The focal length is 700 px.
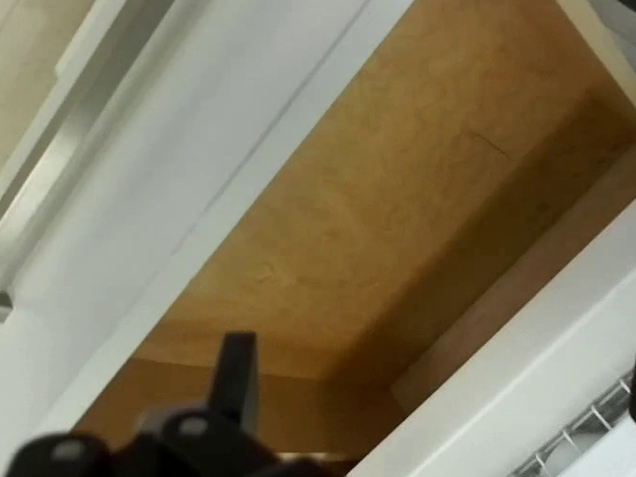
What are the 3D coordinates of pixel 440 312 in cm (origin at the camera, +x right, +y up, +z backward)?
(12.4, -7.5, -70.4)

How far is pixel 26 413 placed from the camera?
35.4 centimetres

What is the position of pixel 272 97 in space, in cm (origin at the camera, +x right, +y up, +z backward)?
(-1.9, 5.8, -29.0)

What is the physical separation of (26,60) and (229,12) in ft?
3.313

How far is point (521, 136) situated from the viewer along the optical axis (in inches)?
23.04

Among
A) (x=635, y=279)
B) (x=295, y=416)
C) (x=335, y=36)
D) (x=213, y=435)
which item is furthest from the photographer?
(x=295, y=416)

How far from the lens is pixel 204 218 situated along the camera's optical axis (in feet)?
0.982

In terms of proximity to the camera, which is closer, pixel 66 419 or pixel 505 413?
pixel 66 419

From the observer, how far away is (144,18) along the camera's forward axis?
0.306 meters

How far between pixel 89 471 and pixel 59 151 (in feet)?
0.858

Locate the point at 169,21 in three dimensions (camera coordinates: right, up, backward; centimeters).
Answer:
(-6.8, 9.9, -32.5)

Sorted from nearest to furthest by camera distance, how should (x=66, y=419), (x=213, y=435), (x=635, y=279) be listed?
(x=213, y=435) < (x=66, y=419) < (x=635, y=279)

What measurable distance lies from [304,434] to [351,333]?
4.32 inches

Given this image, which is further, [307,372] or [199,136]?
[307,372]

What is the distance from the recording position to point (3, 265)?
1.235 feet

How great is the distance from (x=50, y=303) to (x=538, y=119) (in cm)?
40.8

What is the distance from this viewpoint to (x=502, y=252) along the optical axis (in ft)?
2.212

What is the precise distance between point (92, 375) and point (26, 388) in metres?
0.052

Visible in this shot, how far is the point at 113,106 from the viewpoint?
1.120 feet

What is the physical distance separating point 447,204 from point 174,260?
34.5 cm

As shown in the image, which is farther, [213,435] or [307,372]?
[307,372]

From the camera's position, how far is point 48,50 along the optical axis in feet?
3.939

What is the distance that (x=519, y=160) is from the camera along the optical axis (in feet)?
1.979
